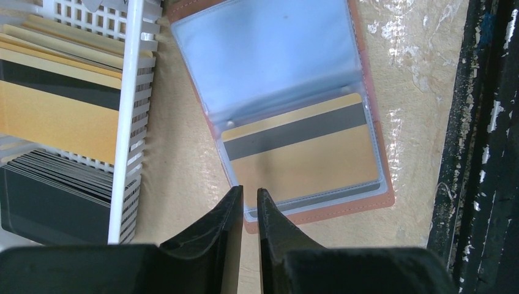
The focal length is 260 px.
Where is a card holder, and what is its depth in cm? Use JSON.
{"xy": [273, 52], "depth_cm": 14.7}
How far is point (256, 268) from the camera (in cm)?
20.9
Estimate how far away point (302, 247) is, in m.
0.071
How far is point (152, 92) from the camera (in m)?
0.176
